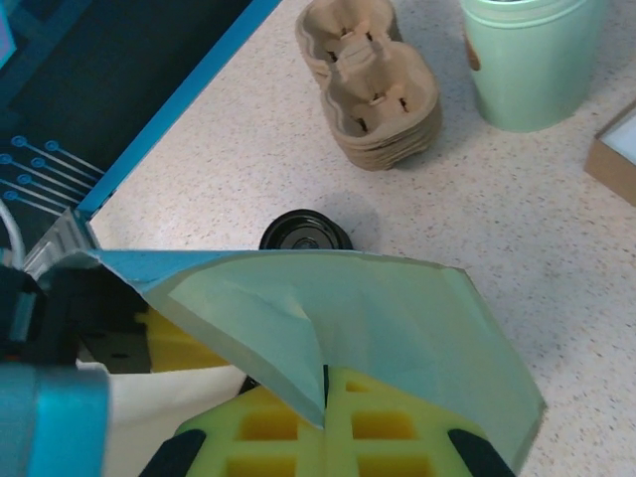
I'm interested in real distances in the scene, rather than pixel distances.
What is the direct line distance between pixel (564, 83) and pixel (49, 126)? 0.70 m
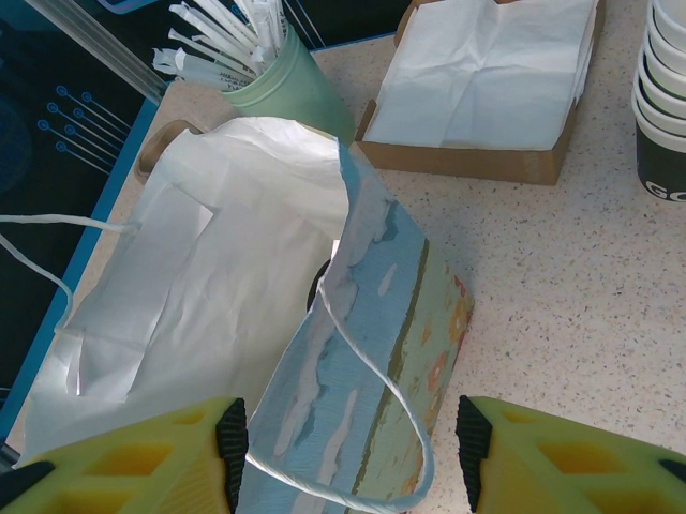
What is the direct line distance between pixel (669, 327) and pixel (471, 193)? 0.21 m
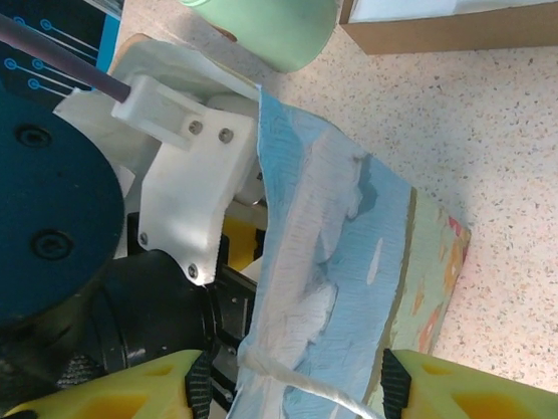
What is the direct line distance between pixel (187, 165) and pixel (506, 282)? 0.25 m
